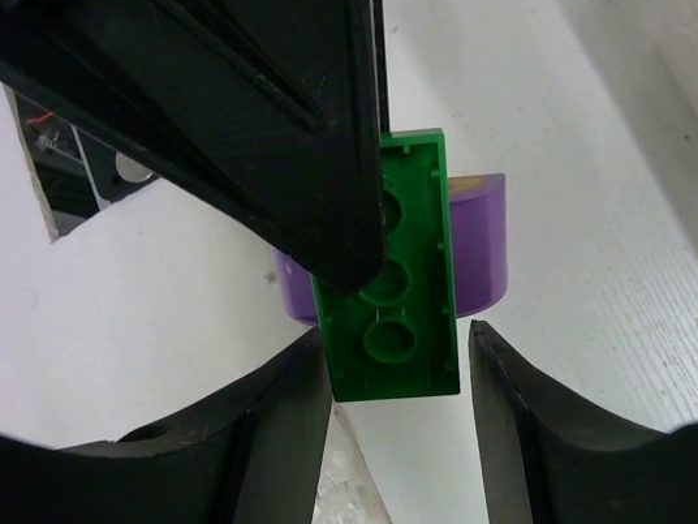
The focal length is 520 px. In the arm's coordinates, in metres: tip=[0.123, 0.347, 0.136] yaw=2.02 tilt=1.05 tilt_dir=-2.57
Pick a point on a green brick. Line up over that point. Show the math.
Green brick: at (405, 329)
Going straight down, the gripper lands at: (401, 333)
Error right in the picture ~ 0.007 m
Error up in the picture ~ 0.000 m
Picture right, in the arm's axes = (cos(yaw), sin(yaw)) = (cos(2.02), sin(2.02)) = (-0.434, 0.901)
Picture up, in the arm's axes = (-sin(yaw), cos(yaw)) = (-0.901, -0.434)
Move = error right * picture right + error up * picture up = 0.007 * (-0.434, 0.901) + 0.000 * (-0.901, -0.434) = (-0.003, 0.006) m
Target = tip + move = (0.123, 0.347) + (-0.003, 0.006) = (0.120, 0.353) m
Length of the move = sqrt((-0.003)**2 + 0.006**2) = 0.007 m
Lined up to begin with (within 0.02 m)? 0.007 < 0.02, so yes
